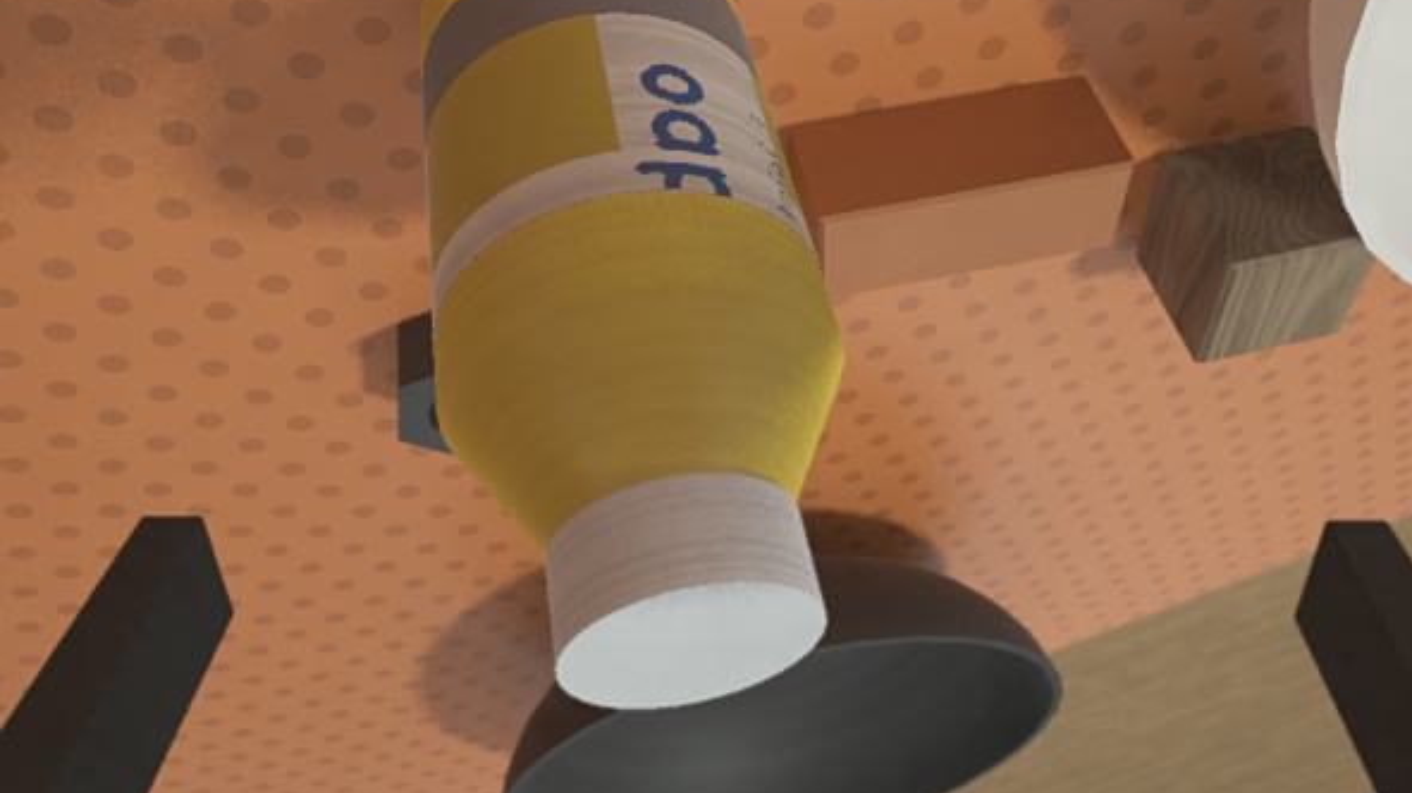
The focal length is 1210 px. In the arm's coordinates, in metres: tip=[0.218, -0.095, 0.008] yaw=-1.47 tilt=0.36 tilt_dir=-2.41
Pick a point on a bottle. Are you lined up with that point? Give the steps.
Bottle: pixel (624, 292)
Spot straight below the gripper: (718, 374)
Gap right in the picture: about -0.008 m
Gap up in the picture: about 0.006 m
Picture right, in the arm's axes = (cos(yaw), sin(yaw)) = (cos(-1.47), sin(-1.47)) = (0.101, -0.995)
Picture up, in the arm's axes = (-sin(yaw), cos(yaw)) = (0.995, 0.101)
Move = gap right * picture right + gap up * picture up = -0.008 * (0.101, -0.995) + 0.006 * (0.995, 0.101) = (0.005, 0.009) m
New position = tip + move = (0.218, -0.095) + (0.005, 0.009) = (0.223, -0.086) m
Length of the move = sqrt(0.005^2 + 0.009^2) = 0.010 m
Lined up (within 0.02 m)? 0.010 < 0.02, so yes
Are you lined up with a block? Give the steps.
Block: pixel (959, 185)
Spot straight below the gripper: (718, 374)
Gap right in the picture: about 0.057 m
Gap up in the picture: about -0.047 m (as if seen from straight overhead; perspective puts the point's pixel above the landing spot)
Picture right, in the arm's axes = (cos(yaw), sin(yaw)) = (cos(-1.47), sin(-1.47)) = (0.101, -0.995)
Picture up, in the arm's axes = (-sin(yaw), cos(yaw)) = (0.995, 0.101)
Move = gap right * picture right + gap up * picture up = 0.057 * (0.101, -0.995) + (-0.047) * (0.995, 0.101) = (-0.041, -0.061) m
New position = tip + move = (0.218, -0.095) + (-0.041, -0.061) = (0.177, -0.156) m
Length of the move = sqrt((-0.041)^2 + (-0.061)^2) = 0.073 m
Lined up (within 0.02 m)? 0.073 >= 0.02, so no
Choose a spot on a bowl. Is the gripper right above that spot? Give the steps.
Bowl: pixel (818, 710)
Spot straight below the gripper: (718, 374)
Gap right in the picture: about 0.044 m
Gap up in the picture: about -0.323 m
Picture right, in the arm's axes = (cos(yaw), sin(yaw)) = (cos(-1.47), sin(-1.47)) = (0.101, -0.995)
Picture up, in the arm's axes = (-sin(yaw), cos(yaw)) = (0.995, 0.101)
Move = gap right * picture right + gap up * picture up = 0.044 * (0.101, -0.995) + (-0.323) * (0.995, 0.101) = (-0.317, -0.076) m
New position = tip + move = (0.218, -0.095) + (-0.317, -0.076) = (-0.099, -0.171) m
Length of the move = sqrt((-0.317)^2 + (-0.076)^2) = 0.326 m
Lined up (within 0.02 m)? 0.326 >= 0.02, so no
